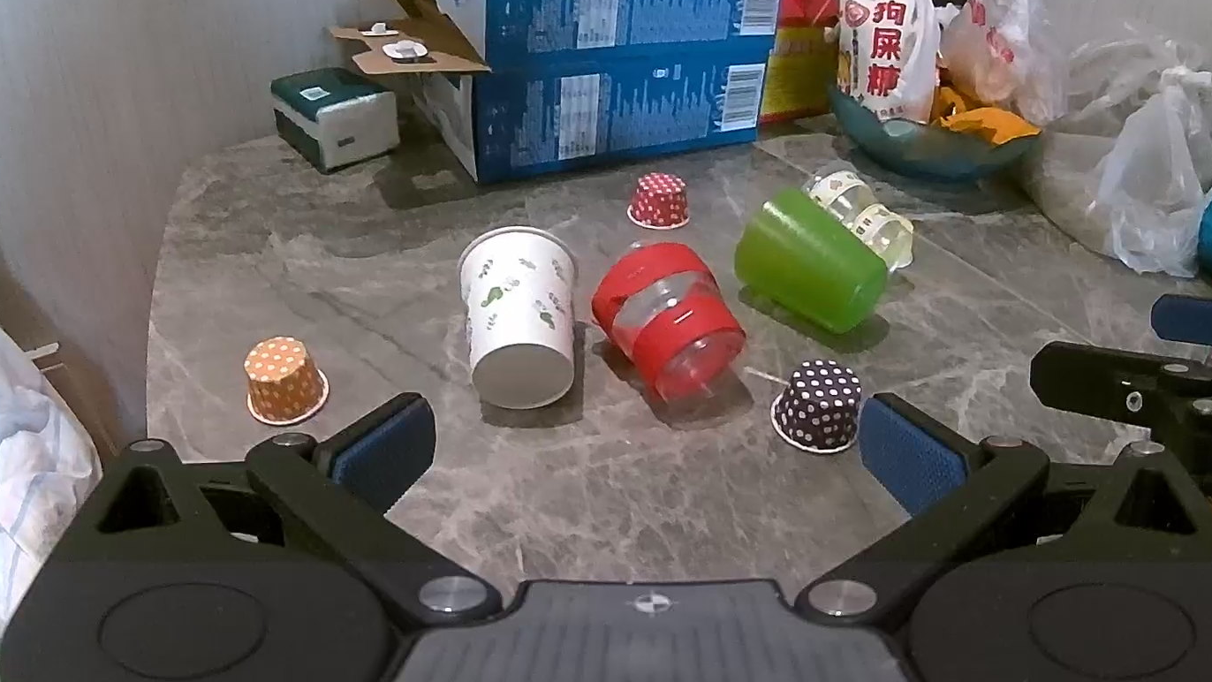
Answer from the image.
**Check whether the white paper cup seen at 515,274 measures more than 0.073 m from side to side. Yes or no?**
no

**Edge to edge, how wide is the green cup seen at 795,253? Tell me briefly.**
Roughly 0.064 m.

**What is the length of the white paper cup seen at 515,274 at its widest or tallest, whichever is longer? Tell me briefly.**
My estimate is 0.101 m.

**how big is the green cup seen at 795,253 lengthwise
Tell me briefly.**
Roughly 0.096 m at its longest.

